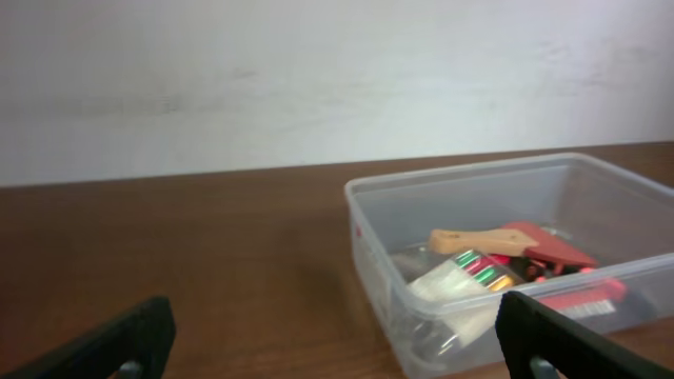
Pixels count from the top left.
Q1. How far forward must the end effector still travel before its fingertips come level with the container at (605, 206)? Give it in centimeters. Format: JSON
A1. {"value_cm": 27.7}

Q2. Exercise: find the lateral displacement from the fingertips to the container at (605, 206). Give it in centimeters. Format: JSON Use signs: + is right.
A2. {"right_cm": 31.2}

